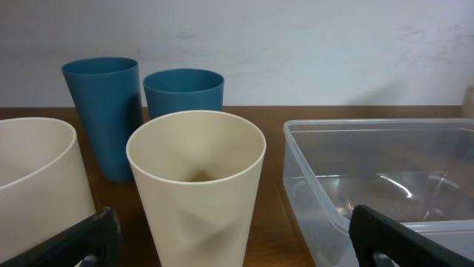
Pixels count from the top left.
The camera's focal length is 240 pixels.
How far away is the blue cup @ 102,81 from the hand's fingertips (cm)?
26.1 cm
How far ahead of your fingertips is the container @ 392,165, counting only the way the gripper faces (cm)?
25.9 cm
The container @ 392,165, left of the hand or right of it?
right
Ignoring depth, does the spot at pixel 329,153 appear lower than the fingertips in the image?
no
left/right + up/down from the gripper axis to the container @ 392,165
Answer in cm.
25.4 cm right, then 14.7 cm down
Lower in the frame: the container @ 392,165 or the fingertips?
the fingertips
